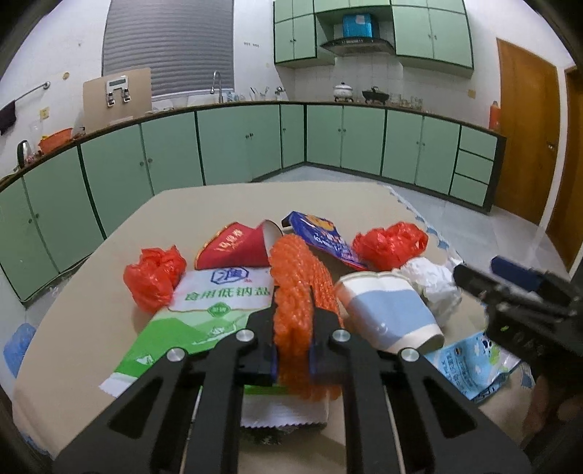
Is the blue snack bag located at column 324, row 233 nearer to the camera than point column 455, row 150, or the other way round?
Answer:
the blue snack bag located at column 324, row 233
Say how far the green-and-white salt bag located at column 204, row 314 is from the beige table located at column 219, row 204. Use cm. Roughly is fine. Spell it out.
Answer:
thirty centimetres
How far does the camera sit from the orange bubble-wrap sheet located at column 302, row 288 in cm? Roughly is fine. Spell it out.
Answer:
eleven centimetres
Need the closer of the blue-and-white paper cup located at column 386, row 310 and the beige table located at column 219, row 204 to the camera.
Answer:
the blue-and-white paper cup
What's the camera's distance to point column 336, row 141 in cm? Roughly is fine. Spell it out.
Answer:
two hundred twenty-eight centimetres
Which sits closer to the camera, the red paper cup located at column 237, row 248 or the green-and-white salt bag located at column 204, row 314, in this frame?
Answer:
the green-and-white salt bag
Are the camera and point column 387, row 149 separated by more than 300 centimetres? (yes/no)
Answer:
no
